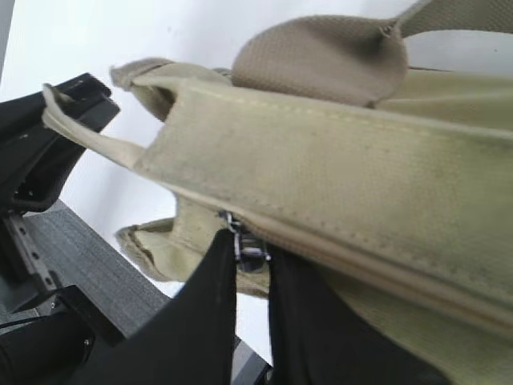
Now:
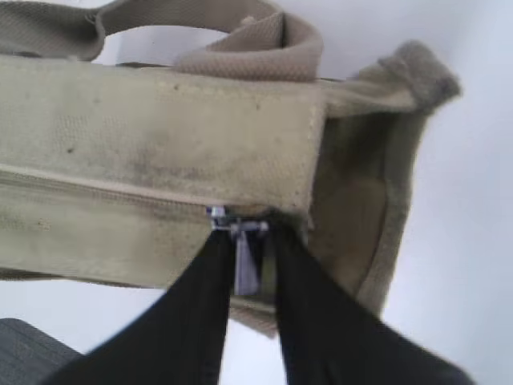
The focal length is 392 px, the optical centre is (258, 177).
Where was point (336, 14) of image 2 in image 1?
out of view
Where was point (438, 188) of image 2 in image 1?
out of view
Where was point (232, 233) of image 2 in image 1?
moved
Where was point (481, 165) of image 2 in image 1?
out of view
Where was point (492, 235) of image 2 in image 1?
out of view
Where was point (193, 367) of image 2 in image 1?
on the gripper
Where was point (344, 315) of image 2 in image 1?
on the gripper
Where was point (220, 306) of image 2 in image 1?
on the gripper
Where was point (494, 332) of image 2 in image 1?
out of view
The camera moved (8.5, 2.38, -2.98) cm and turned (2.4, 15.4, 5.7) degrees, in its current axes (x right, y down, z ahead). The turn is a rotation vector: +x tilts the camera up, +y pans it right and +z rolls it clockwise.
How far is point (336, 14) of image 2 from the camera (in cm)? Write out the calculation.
In image 1: out of view, so can't triangulate
Depth by eye ~ 28.3 cm
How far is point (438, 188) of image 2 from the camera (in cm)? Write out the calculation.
In image 1: out of view, so can't triangulate
Depth by eye ~ 28.3 cm
